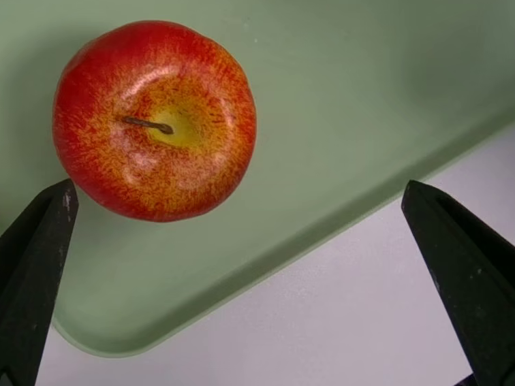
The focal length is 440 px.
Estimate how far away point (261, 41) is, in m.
0.221
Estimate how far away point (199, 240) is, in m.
0.230
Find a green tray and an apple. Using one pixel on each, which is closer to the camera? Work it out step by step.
Green tray: at (400, 54), depth ~ 23.6 cm
Apple: at (155, 112), depth ~ 15.5 cm
Compare the depths: 15.5 < 23.6
Closer: apple
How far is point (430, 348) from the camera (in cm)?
27.3
